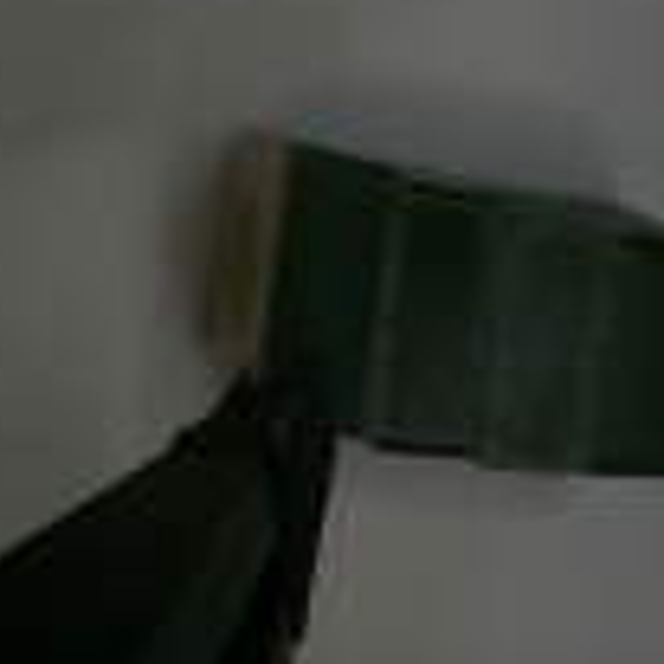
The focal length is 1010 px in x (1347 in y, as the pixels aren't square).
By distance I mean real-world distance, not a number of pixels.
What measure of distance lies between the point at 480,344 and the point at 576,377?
0.076 ft

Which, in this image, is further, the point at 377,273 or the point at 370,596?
the point at 370,596

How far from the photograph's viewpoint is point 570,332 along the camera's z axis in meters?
0.21

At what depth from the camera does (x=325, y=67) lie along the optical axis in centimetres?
23.1

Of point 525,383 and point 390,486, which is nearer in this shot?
point 525,383

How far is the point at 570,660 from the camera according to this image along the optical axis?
0.27 meters

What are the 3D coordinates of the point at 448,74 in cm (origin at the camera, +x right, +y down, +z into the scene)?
(2.8, -4.6, 23.6)

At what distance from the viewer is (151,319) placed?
0.23 m

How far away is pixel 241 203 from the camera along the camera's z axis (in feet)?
0.74

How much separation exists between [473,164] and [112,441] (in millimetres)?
96

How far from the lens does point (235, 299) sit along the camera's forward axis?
8.70 inches

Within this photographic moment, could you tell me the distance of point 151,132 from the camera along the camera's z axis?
8.90 inches

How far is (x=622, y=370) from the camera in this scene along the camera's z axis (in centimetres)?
21.6

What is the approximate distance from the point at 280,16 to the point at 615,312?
0.09 m

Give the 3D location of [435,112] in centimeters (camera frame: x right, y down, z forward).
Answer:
(2.5, -3.9, 23.7)

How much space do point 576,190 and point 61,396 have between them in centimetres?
12.7

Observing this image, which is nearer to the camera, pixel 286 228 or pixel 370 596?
pixel 286 228

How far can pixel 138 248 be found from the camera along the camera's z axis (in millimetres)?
230

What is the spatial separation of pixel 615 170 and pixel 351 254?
0.279ft

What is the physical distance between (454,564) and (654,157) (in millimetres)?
94

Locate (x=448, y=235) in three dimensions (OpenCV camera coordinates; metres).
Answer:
(0.024, -0.015, 0.203)
